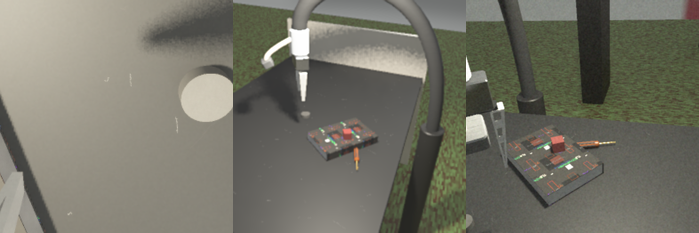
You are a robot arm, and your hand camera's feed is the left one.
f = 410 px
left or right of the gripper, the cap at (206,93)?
right

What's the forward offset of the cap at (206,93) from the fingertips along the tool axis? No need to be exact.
0.11 m

